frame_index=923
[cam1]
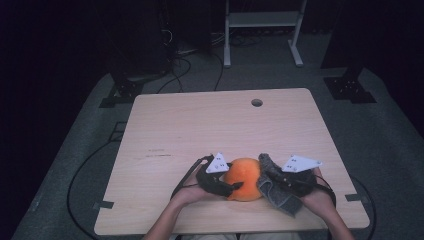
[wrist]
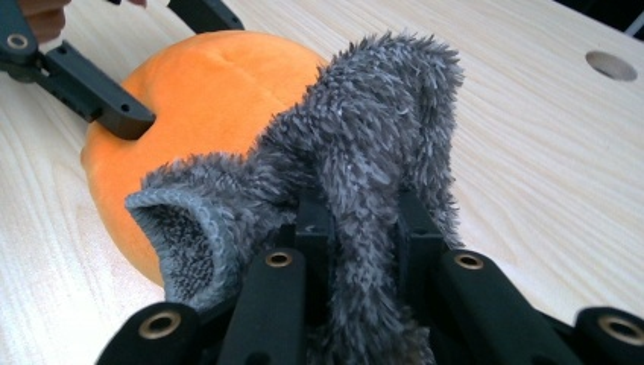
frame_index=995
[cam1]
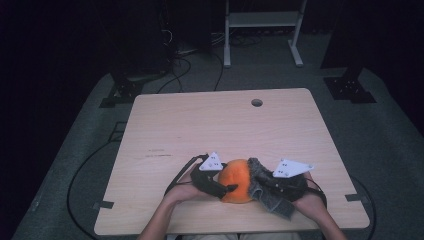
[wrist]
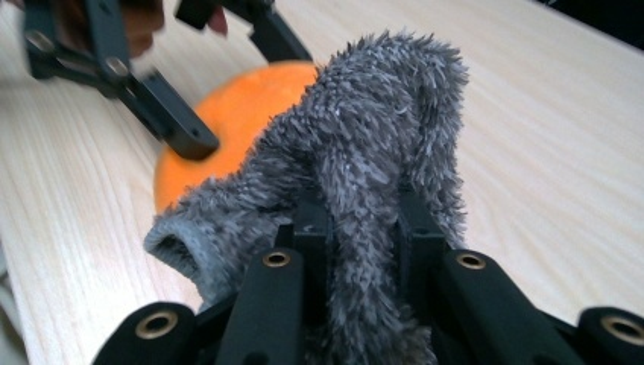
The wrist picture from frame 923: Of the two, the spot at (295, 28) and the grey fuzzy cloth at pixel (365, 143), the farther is the spot at (295, 28).
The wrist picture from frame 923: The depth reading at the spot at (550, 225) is 21.0 centimetres.
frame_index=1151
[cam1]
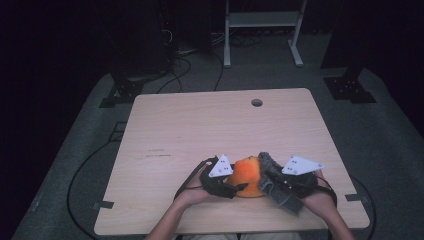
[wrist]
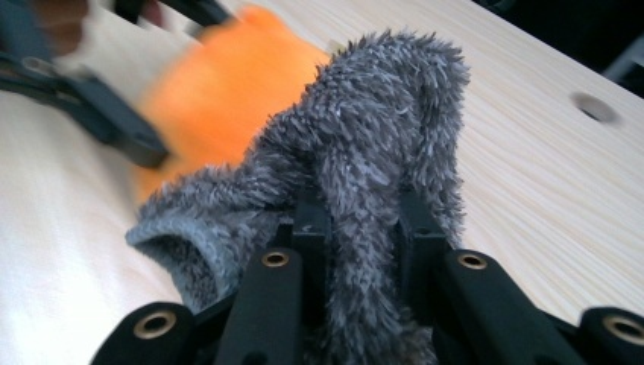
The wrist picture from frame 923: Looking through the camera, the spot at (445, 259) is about 7.0 centimetres away.
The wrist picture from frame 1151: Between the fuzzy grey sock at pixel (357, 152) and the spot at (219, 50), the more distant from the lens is the spot at (219, 50).
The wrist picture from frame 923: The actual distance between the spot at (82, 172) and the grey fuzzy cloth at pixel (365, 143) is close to 19.0 centimetres.
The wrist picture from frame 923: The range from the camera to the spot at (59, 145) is 20.5 centimetres.
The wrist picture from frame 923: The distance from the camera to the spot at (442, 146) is 9.3 centimetres.
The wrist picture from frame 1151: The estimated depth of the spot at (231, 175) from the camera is 10.1 centimetres.
